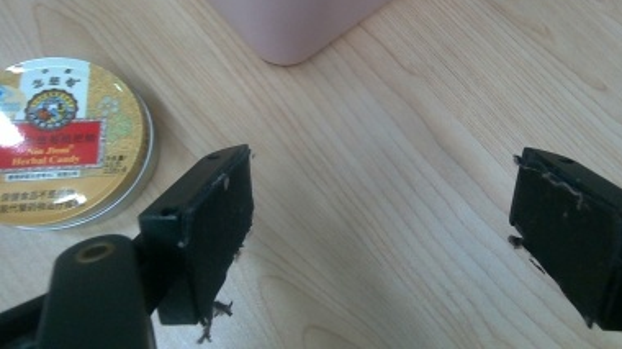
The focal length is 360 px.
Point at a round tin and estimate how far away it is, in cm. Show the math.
Location: (77, 151)
Edge pixels: (78, 61), (78, 223)
Size in pixels = 223 - 61 = 162 px
Real size ≈ 6.7 cm
Depth = focal length · real size / size in pixels = 360 · 6.7 / 162 = 14.9 cm
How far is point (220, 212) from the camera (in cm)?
7.9
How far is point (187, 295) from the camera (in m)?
0.068
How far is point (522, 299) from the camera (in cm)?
17.6
